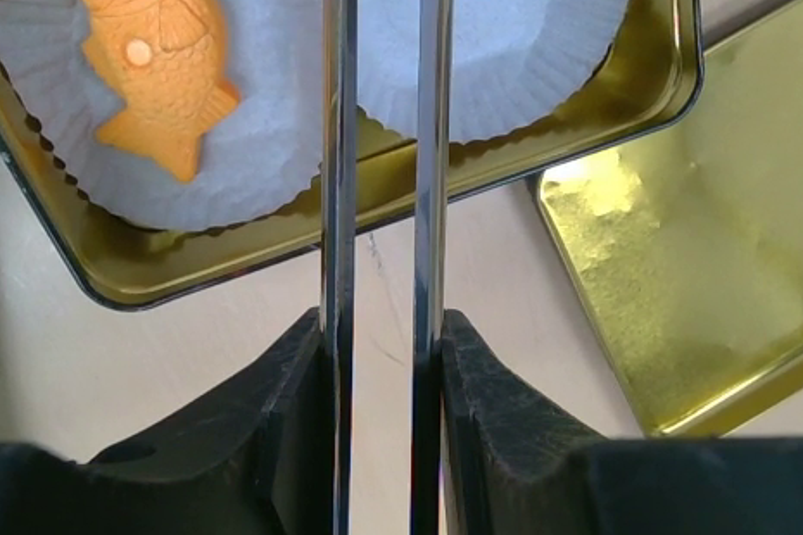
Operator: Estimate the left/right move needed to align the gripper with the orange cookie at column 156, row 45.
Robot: left: 0.060 m
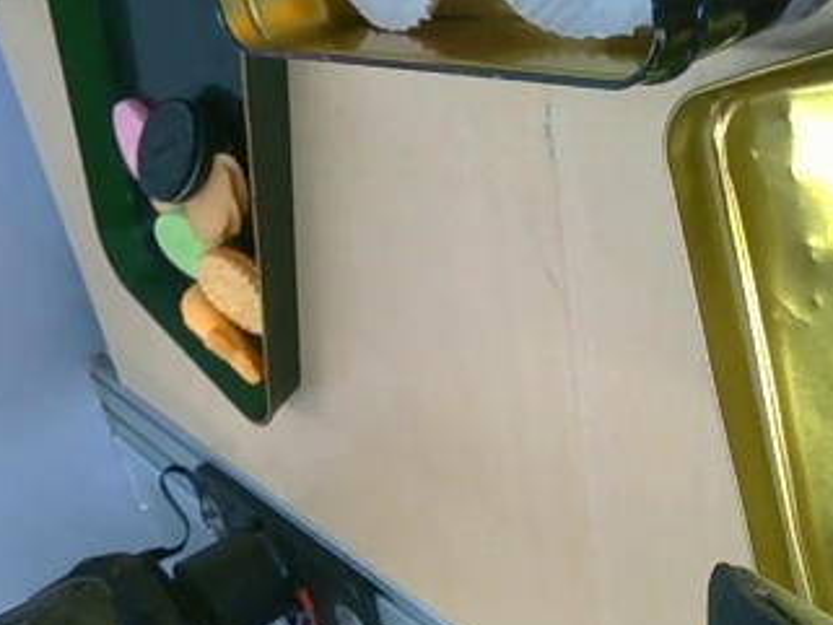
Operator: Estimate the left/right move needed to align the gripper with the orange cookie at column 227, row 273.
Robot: left: 0.091 m
